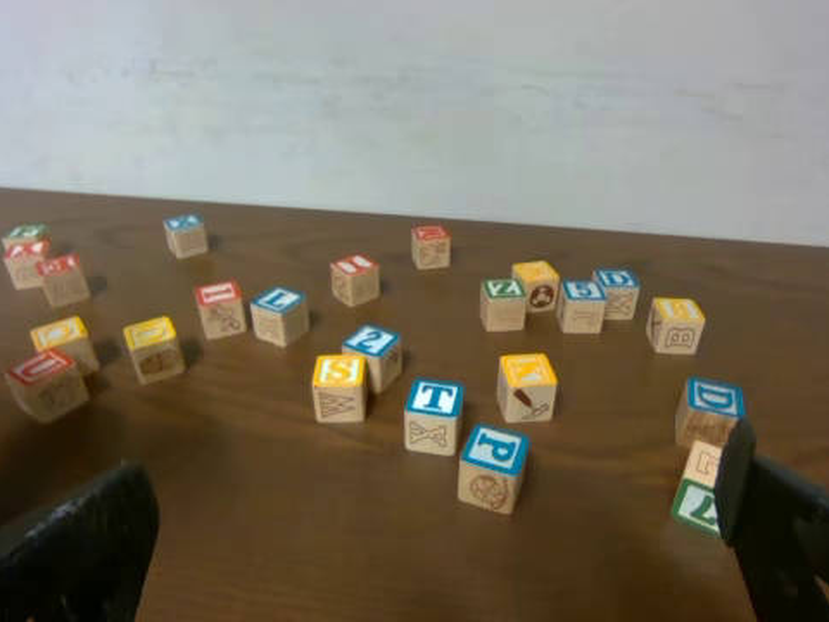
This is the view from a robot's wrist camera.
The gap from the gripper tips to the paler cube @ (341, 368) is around 26 cm.
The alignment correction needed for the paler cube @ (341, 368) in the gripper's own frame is 6 cm to the left and 11 cm down.
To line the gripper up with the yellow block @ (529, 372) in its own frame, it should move 6 cm to the right and 11 cm down.
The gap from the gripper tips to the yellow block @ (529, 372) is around 26 cm.
